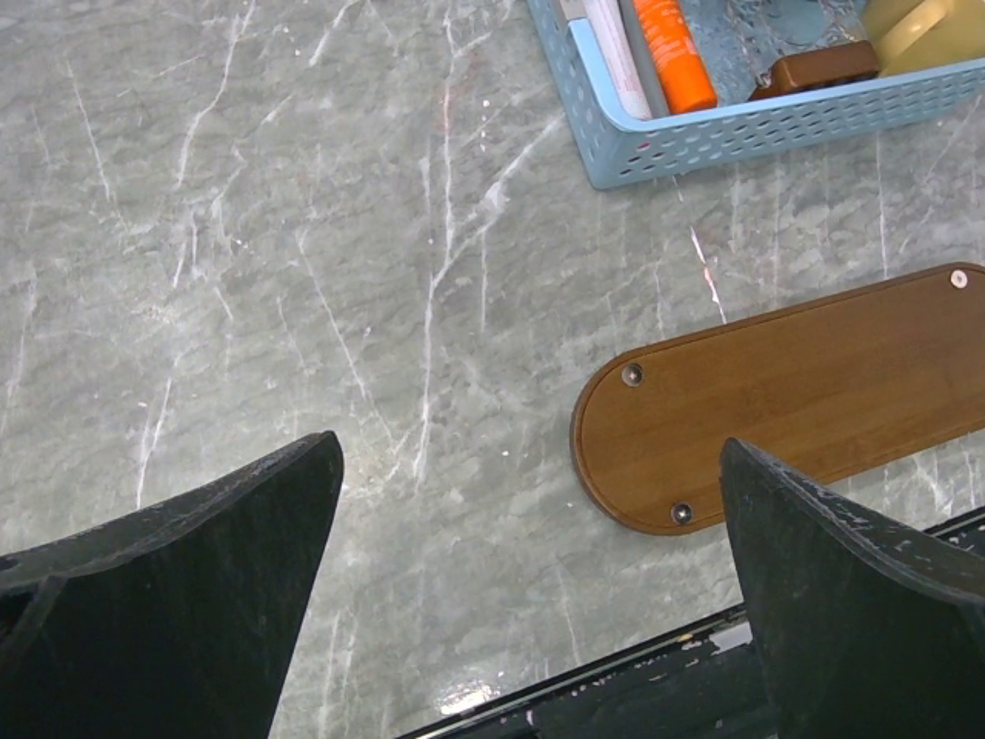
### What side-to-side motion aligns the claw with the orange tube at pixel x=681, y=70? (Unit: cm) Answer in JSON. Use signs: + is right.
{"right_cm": 7.8}

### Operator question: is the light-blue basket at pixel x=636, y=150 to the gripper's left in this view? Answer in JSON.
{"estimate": false}

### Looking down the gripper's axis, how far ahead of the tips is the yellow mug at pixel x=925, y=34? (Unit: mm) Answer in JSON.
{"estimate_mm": 291}

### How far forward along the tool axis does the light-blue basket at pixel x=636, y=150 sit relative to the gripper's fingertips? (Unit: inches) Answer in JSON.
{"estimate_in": 9.3}

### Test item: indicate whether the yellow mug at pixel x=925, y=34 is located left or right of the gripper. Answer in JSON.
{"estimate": "right"}

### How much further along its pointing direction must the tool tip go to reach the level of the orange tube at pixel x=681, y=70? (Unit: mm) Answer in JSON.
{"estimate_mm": 311}

